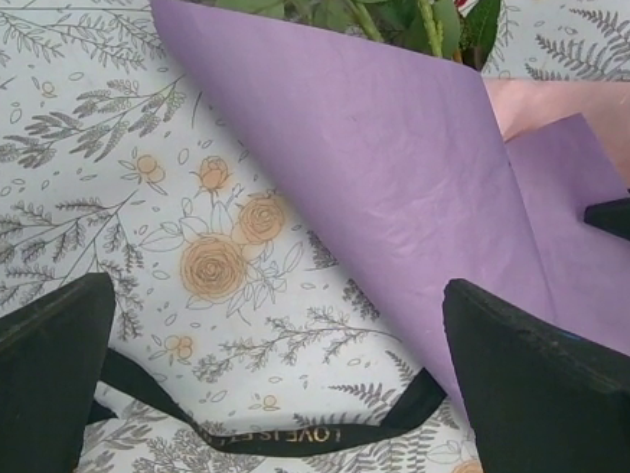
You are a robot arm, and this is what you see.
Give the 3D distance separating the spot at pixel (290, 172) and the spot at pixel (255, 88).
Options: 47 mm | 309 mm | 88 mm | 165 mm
47 mm
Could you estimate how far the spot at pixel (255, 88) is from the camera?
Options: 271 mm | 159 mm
271 mm
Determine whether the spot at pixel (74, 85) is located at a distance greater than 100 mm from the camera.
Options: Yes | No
Yes
